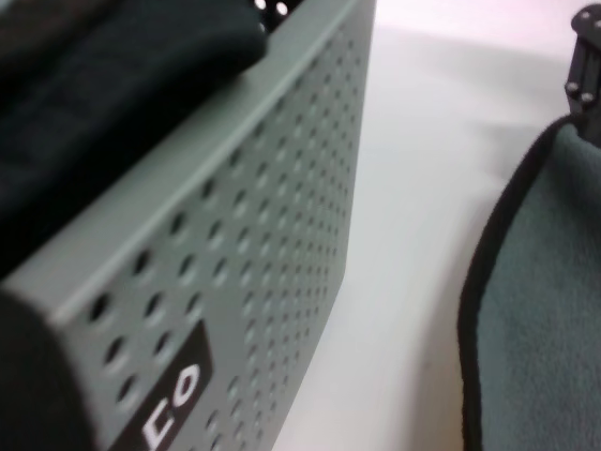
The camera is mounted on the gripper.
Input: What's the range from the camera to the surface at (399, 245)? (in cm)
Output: 39.2 cm
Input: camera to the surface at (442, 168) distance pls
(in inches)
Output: 17.6 in
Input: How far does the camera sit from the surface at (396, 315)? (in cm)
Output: 35.4 cm
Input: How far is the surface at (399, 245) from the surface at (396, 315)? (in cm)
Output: 5.4 cm
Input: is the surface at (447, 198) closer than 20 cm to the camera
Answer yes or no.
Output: No
